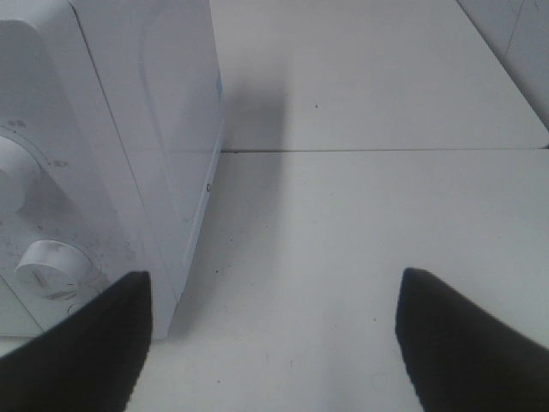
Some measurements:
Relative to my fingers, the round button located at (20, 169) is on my left.
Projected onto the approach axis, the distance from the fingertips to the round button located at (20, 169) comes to 4 inches.
